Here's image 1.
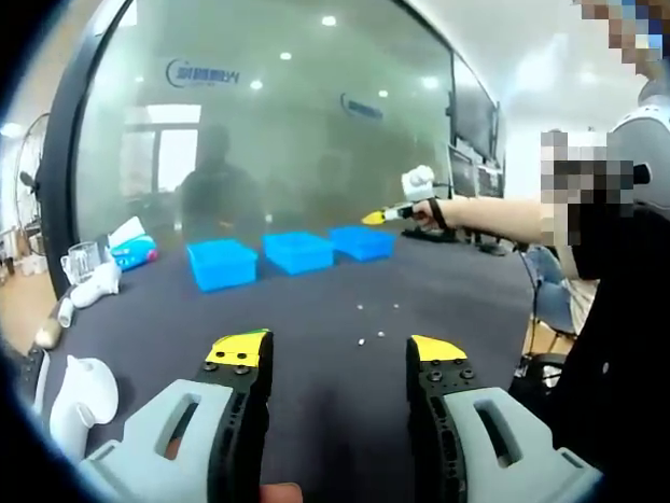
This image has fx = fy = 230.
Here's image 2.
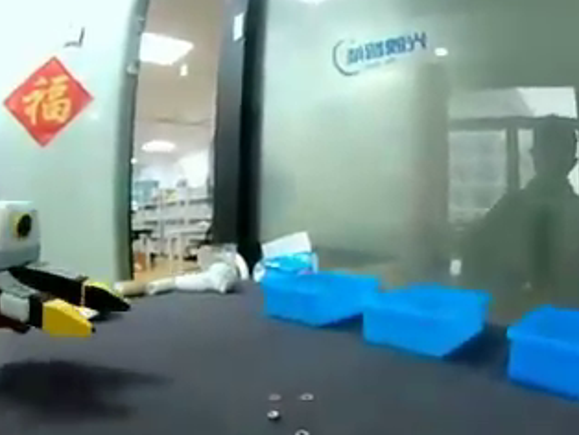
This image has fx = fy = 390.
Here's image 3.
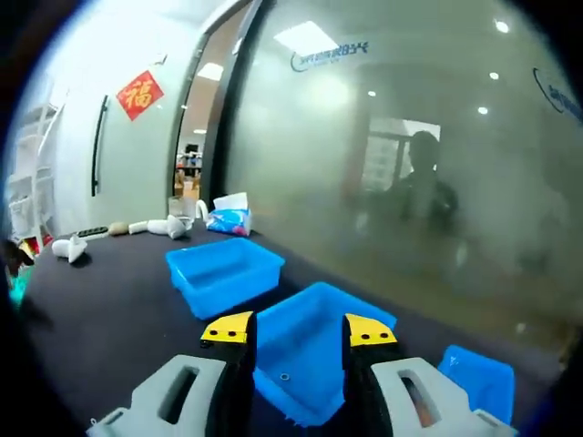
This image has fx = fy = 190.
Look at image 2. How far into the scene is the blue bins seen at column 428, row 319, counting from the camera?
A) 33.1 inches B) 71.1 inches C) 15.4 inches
C) 15.4 inches
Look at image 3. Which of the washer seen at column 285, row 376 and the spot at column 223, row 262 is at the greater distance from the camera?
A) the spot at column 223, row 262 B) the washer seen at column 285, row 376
A) the spot at column 223, row 262
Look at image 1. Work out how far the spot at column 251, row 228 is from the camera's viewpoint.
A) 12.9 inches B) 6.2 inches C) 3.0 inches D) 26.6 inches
D) 26.6 inches
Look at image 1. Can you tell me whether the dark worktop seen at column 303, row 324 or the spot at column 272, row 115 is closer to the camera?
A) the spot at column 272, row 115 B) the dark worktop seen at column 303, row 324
B) the dark worktop seen at column 303, row 324
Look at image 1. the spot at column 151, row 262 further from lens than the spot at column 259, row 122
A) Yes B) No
B) No
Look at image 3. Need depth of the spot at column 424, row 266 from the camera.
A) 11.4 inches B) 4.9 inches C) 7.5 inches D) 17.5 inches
A) 11.4 inches
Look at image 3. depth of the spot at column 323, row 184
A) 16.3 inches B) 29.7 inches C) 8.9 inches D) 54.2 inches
A) 16.3 inches
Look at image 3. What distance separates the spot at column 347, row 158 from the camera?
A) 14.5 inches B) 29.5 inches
A) 14.5 inches
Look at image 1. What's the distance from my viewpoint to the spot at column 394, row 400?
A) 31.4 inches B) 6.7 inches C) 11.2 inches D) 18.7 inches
B) 6.7 inches
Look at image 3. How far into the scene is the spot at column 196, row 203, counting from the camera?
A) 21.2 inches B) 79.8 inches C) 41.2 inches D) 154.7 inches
A) 21.2 inches
